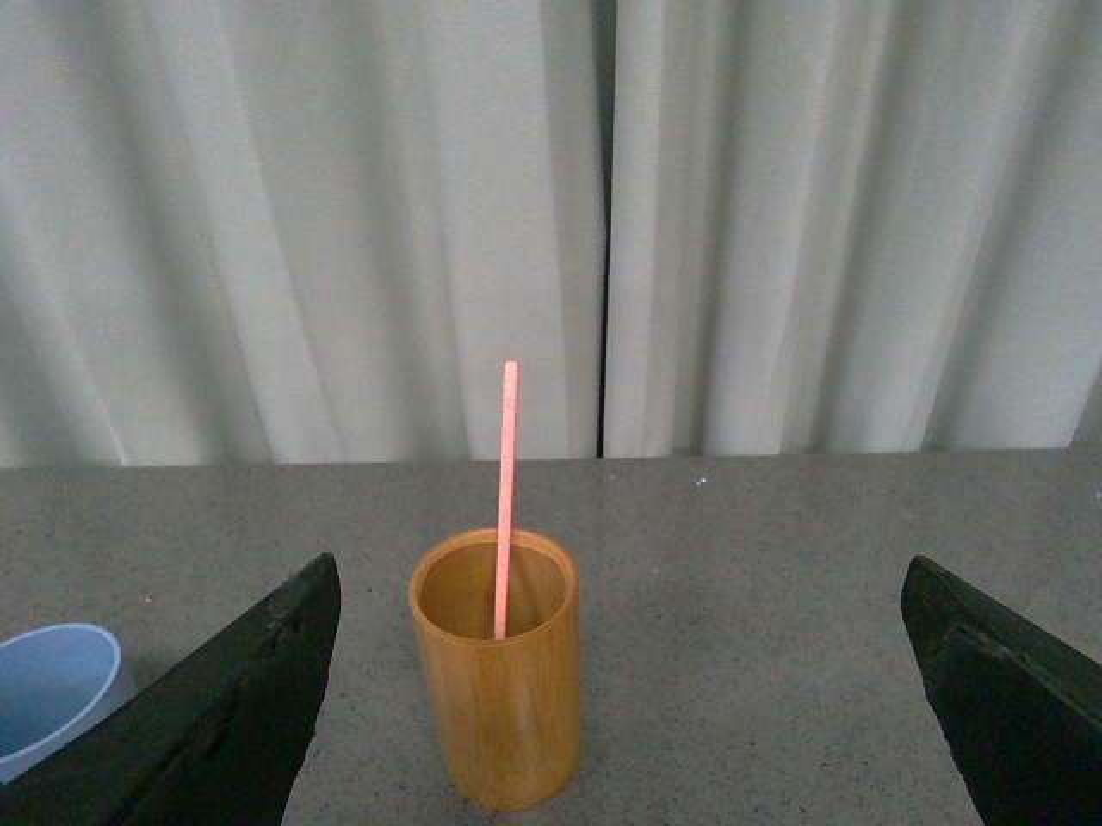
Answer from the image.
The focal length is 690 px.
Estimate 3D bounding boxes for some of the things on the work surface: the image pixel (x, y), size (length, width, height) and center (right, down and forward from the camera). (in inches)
orange cup: [508, 709]; [3.1, 3.0, 5.1]; [-1.0, 5.5, 14.2] in

